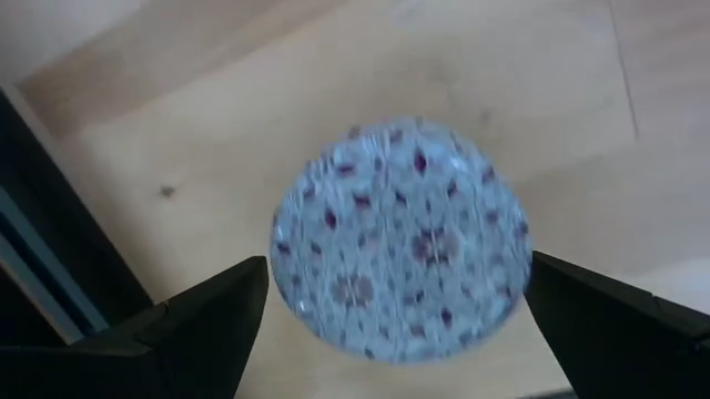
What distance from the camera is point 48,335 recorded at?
0.472 ft

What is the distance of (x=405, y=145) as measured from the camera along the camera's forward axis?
0.08 m

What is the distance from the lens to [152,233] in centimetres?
15.2

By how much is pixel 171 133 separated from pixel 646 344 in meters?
0.15

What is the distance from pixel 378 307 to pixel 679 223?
10.6 cm

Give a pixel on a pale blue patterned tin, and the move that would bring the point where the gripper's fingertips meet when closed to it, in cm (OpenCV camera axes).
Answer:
(401, 239), offset (0.0, -1.0, -2.2)

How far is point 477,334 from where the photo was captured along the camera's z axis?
93 millimetres

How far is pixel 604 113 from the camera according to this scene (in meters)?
0.11

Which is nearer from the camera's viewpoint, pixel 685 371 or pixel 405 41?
pixel 685 371

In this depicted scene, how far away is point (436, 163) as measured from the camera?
3.21 inches

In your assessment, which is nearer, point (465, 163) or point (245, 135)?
point (465, 163)

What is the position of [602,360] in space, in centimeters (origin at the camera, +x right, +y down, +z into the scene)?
(5.2, 3.3, 7.5)

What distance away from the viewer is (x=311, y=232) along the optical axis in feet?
0.30

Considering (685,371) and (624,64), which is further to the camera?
(624,64)

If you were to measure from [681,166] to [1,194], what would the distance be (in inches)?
9.17

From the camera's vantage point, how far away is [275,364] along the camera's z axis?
17.0 centimetres

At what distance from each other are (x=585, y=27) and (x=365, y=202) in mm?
82

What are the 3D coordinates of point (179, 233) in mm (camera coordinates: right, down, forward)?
(-75, 12, 150)
